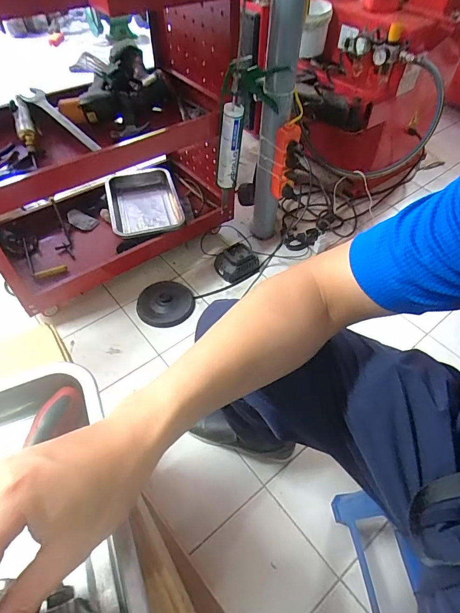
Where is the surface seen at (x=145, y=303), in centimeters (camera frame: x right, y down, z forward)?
(-22.8, -0.8, 100.6)

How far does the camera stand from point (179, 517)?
713 mm

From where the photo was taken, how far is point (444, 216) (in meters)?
0.275

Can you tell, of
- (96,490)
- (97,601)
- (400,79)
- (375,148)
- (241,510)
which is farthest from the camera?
(375,148)

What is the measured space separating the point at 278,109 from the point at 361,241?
660mm

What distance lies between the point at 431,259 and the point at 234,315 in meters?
0.164

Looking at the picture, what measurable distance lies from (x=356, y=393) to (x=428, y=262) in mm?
173

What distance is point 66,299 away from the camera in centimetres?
96.9

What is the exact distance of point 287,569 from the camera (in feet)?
2.225

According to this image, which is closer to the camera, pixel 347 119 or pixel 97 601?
pixel 97 601

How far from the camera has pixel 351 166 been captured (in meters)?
1.178

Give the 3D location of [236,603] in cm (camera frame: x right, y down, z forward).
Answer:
(1.1, 52.2, 65.4)

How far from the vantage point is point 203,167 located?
1140mm

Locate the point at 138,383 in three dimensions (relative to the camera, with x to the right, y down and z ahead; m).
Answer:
(-0.224, 0.189, 0.915)

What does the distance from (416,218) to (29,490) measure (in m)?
0.316

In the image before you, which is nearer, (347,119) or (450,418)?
(450,418)

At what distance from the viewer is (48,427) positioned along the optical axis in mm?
337

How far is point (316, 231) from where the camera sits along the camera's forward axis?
1187 millimetres

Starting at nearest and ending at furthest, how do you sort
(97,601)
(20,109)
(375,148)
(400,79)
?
(97,601), (20,109), (400,79), (375,148)

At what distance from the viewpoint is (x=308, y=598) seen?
25.78 inches

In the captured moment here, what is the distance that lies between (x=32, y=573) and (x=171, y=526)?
1.885 ft

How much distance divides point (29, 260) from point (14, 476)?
0.964 metres

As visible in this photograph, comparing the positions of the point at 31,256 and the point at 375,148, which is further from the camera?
the point at 375,148
